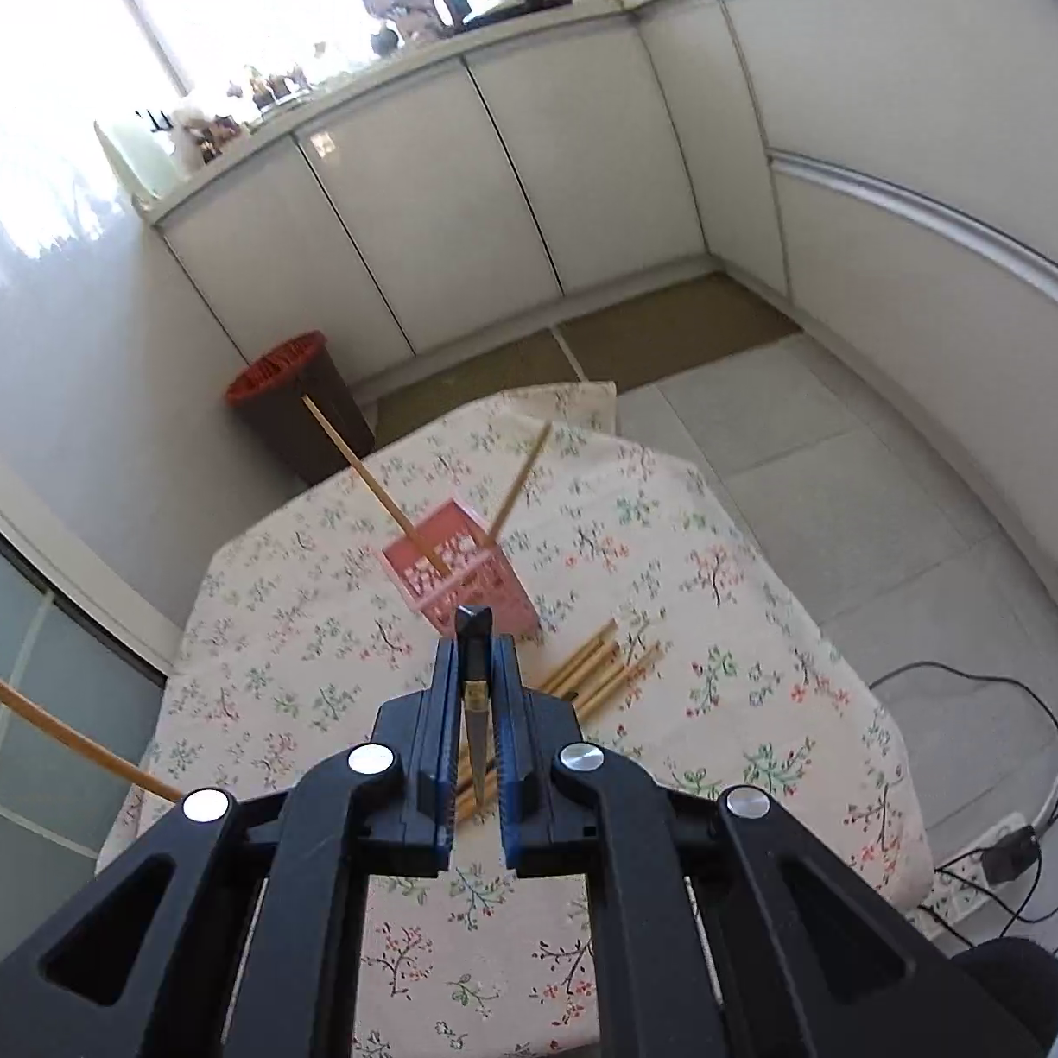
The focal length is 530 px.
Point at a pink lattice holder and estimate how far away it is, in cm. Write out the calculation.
Pixel: (483, 576)
Endpoints: (423, 614), (503, 554)
Apparent size = sqrt((503 - 423)^2 + (614 - 554)^2) = 100 px
Actual size ≈ 6.6 cm
Distance from the camera = focal length * actual size / apparent size = 530 * 6.6 / 100 = 35.0 cm
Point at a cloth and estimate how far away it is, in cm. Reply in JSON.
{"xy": [478, 970], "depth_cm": 24.2}
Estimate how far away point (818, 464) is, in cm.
69.0
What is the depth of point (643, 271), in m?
1.16
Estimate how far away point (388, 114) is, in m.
0.85
